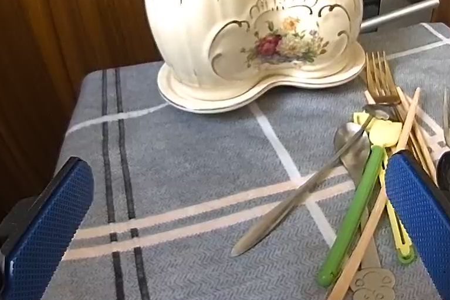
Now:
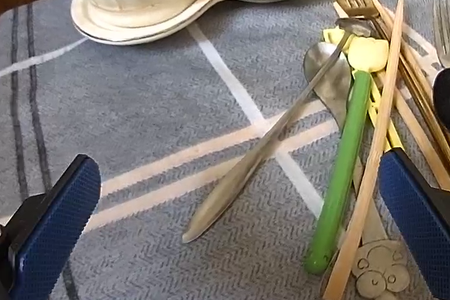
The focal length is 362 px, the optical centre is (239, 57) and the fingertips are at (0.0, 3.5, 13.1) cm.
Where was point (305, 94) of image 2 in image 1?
[333, 160]
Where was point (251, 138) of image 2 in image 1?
[289, 189]
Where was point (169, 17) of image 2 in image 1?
[235, 96]
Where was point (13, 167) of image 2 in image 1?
[101, 193]
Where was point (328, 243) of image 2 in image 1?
[335, 265]
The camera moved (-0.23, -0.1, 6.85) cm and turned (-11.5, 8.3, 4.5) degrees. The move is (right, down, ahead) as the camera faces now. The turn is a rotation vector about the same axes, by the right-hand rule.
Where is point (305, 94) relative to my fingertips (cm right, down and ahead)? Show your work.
Same point in image 1: (333, 160)
Lens distortion: too large to triangulate
Depth ≈ 18.8 cm
Right of the camera = (x - centre x) × depth / focal length = (305 - 239) × 18.8 / 362 = 3.4 cm
Down from the camera = (y - centre y) × depth / focal length = (94 - 57) × 18.8 / 362 = 1.9 cm
Offset = (right, down, depth) - fingertips = (3.4, 1.9, 18.8) - (0.0, 3.5, 13.1) = (3.4, -1.6, 5.7) cm
Between the fingers? no
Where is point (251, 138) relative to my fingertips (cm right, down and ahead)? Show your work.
Same point in image 1: (289, 189)
Lens distortion: too large to triangulate
Depth ≈ 17.6 cm
Right of the camera = (x - centre x) × depth / focal length = (251 - 239) × 17.6 / 362 = 0.6 cm
Down from the camera = (y - centre y) × depth / focal length = (138 - 57) × 17.6 / 362 = 3.9 cm
Offset = (right, down, depth) - fingertips = (0.6, 3.9, 17.6) - (0.0, 3.5, 13.1) = (0.6, 0.4, 4.5) cm
Between the fingers? no
